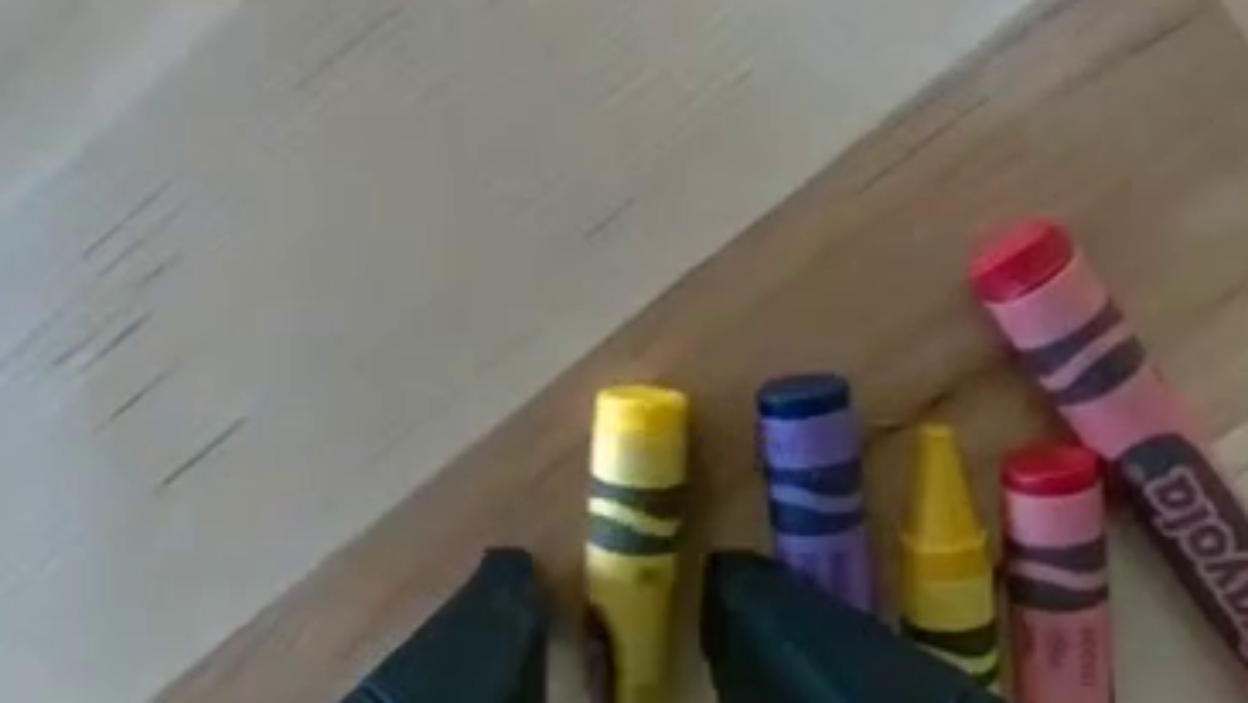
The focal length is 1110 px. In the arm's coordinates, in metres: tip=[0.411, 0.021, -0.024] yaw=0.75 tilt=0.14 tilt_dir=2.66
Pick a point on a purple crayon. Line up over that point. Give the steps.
Purple crayon: pixel (813, 472)
Where the gripper would land: (645, 603)
Error right in the image ≈ 0.013 m
Error up in the image ≈ 0.018 m
Image right, in the arm's axes = (cos(yaw), sin(yaw)) = (cos(0.75), sin(0.75)) = (0.732, 0.682)
Image up, in the arm's axes = (-sin(yaw), cos(yaw)) = (-0.682, 0.732)
Move = error right * image right + error up * image up = 0.013 * (0.732, 0.682) + 0.018 * (-0.682, 0.732) = (-0.003, 0.022) m
Target = tip + move = (0.411, 0.021) + (-0.003, 0.022) = (0.408, 0.043) m
Length of the move = sqrt((-0.003)^2 + 0.022^2) = 0.022 m
Lined up already (within 0.02 m)? 0.022 >= 0.02, so no
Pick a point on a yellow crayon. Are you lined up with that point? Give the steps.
Yellow crayon: pixel (632, 609)
Where the gripper would land: (645, 603)
Error right in the image ≈ -0.001 m
Error up in the image ≈ 0.005 m
Image right, in the arm's axes = (cos(yaw), sin(yaw)) = (cos(0.75), sin(0.75)) = (0.732, 0.682)
Image up, in the arm's axes = (-sin(yaw), cos(yaw)) = (-0.682, 0.732)
Move = error right * image right + error up * image up = -0.001 * (0.732, 0.682) + 0.005 * (-0.682, 0.732) = (-0.004, 0.003) m
Target = tip + move = (0.411, 0.021) + (-0.004, 0.003) = (0.407, 0.024) m
Length of the move = sqrt((-0.004)^2 + 0.003^2) = 0.005 m
Lined up (within 0.02 m)? 0.005 < 0.02, so yes
